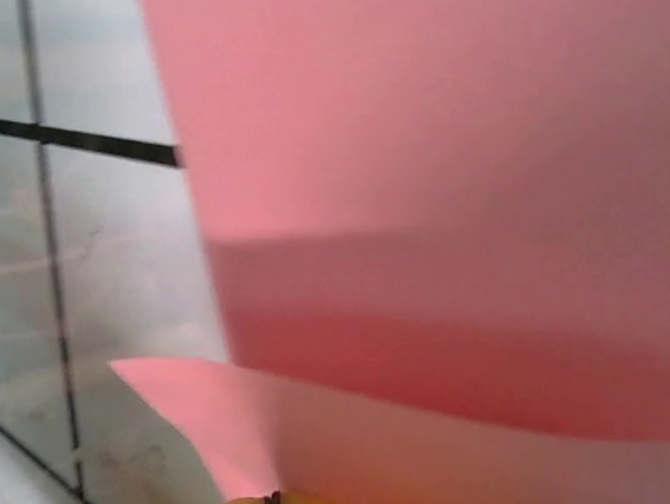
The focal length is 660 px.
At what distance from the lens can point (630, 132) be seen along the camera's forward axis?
0.069 metres

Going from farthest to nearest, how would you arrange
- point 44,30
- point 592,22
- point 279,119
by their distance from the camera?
point 44,30, point 279,119, point 592,22

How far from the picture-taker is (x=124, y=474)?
0.154 metres

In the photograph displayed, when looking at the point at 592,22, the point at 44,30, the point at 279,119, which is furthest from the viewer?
the point at 44,30

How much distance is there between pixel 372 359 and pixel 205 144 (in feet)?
0.147

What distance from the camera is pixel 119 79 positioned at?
0.394ft

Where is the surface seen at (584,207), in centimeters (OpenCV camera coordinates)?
(2.6, -0.5, 7.4)

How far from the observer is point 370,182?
9.0 cm

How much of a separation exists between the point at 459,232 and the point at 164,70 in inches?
2.35

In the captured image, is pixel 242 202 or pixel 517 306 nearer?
pixel 517 306

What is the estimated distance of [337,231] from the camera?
0.096 metres

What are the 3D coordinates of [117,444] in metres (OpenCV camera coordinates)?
(-0.053, 0.047, 0.152)

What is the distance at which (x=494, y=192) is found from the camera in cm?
8.0

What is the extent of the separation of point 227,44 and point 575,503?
7.9 cm

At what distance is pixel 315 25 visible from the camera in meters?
0.090

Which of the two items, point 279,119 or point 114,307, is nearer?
point 279,119

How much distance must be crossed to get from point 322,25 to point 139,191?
0.173 ft

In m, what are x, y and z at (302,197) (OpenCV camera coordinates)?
(-0.005, -0.008, 0.098)

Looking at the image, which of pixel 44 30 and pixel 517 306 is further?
pixel 44 30

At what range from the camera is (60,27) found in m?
0.128

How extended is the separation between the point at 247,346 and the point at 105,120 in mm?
53

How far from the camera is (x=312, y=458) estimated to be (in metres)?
0.098

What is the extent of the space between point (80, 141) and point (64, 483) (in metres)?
0.104
